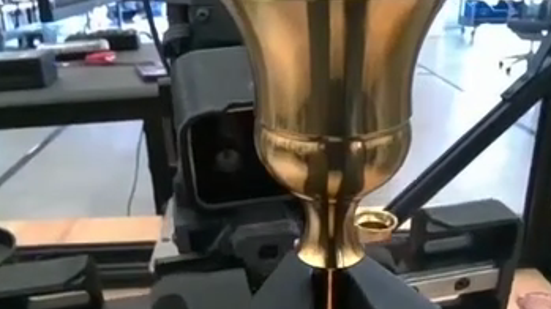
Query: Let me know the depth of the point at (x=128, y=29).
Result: 127.1cm
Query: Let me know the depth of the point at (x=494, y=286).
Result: 18.9cm
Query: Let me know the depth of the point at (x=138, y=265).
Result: 57.3cm
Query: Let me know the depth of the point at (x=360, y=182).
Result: 8.8cm
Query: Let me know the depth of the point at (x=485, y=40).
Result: 459.6cm
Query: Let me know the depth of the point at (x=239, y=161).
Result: 17.4cm
